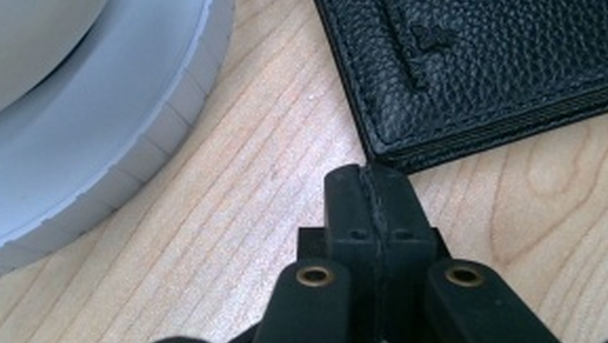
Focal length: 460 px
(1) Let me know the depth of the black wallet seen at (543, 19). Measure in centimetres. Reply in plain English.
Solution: I'd say 10.7 centimeters.
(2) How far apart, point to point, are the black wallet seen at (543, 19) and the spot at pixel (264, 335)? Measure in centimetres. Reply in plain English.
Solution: Close to 9.7 centimeters.
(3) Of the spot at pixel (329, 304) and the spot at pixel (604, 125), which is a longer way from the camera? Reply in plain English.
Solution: Probably the spot at pixel (604, 125).
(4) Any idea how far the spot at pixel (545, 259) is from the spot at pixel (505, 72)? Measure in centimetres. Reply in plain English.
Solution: ~4.5 centimeters
